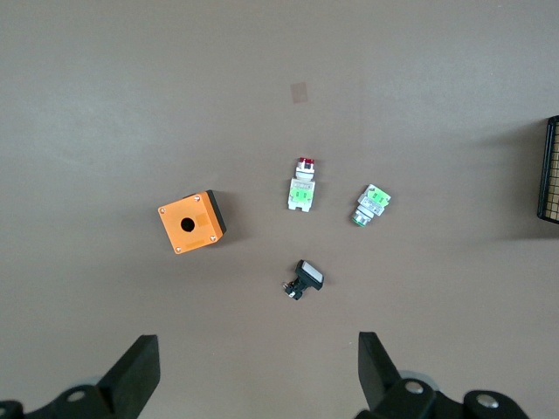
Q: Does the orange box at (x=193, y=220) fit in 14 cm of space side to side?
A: yes
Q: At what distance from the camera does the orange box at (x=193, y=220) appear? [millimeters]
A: Somewhere near 507 mm.
